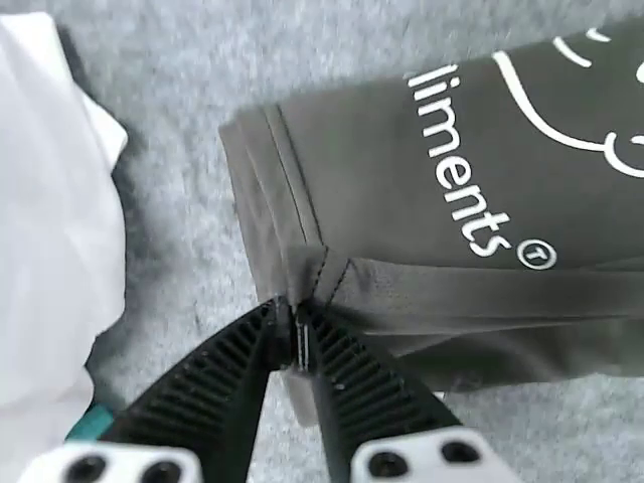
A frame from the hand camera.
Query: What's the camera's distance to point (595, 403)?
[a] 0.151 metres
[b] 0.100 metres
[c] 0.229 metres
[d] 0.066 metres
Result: [c] 0.229 metres
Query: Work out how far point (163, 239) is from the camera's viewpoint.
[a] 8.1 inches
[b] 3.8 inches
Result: [a] 8.1 inches
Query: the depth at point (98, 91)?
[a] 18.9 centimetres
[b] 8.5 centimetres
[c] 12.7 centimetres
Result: [a] 18.9 centimetres
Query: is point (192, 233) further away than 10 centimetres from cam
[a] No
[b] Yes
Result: [b] Yes
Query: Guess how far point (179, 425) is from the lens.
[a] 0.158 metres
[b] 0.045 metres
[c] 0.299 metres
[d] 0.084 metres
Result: [d] 0.084 metres
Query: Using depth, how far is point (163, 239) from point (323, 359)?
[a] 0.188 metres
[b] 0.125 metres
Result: [b] 0.125 metres
